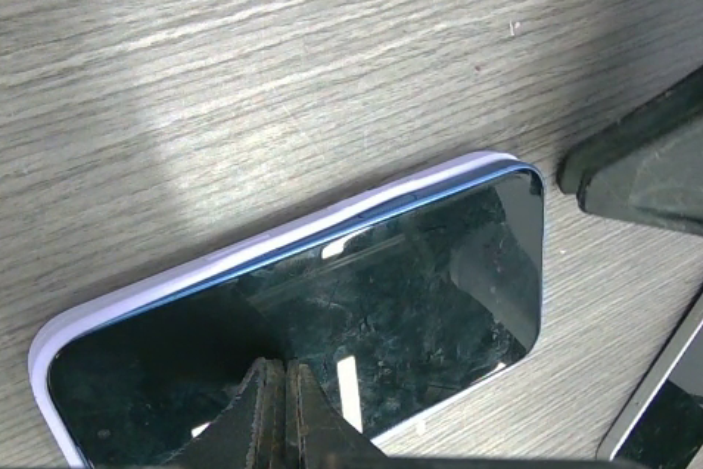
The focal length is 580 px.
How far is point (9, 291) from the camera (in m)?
0.130
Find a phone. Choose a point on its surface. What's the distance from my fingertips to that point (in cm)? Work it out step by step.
Where the fingertips would meet: at (281, 375), depth ≈ 14.9 cm
Phone: at (403, 289), depth ≈ 16.6 cm
Forward = object depth - fingertip depth = 16.6 - 14.9 = 1.7 cm
Right of the fingertips ≈ 3.4 cm
Down from the fingertips ≈ -2.2 cm
Straight-line distance = √(forward² + right² + down²) = √(1.7² + 3.4² + (-2.2)²) = 4.4 cm
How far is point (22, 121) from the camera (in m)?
0.120
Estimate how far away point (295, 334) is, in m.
0.155
